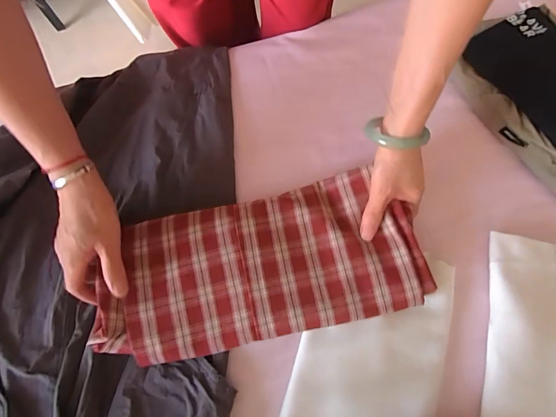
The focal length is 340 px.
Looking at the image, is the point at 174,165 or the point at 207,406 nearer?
the point at 207,406

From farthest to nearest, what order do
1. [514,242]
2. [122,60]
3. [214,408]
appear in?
1. [122,60]
2. [514,242]
3. [214,408]

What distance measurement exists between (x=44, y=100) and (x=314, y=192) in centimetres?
29.4

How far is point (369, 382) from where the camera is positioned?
36.5cm

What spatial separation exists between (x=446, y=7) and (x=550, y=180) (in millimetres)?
282

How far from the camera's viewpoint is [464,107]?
47.5 centimetres

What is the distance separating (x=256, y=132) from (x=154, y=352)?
0.308 metres

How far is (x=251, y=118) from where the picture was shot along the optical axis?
49.5 centimetres

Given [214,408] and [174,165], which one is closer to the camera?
[214,408]

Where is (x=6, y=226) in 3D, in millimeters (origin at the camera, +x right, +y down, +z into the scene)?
(-337, 22, 425)

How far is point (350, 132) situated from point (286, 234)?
7.29 inches

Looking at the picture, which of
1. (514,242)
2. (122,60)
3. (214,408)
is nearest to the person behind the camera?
(214,408)

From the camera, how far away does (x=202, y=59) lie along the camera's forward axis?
51.8 centimetres

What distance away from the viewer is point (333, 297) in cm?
37.6

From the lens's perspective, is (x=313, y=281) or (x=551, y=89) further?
(x=551, y=89)

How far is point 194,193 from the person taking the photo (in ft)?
1.476

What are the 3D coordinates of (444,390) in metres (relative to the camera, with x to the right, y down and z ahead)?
(0.181, 0.197, 0.371)

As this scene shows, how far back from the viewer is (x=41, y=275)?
1.387ft

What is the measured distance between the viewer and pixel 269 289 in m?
0.378

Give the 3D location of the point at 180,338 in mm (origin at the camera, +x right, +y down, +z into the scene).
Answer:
(-105, 141, 371)

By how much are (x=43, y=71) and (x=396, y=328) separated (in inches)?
17.32

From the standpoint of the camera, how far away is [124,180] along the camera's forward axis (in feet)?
1.524

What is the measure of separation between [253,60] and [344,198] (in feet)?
0.892
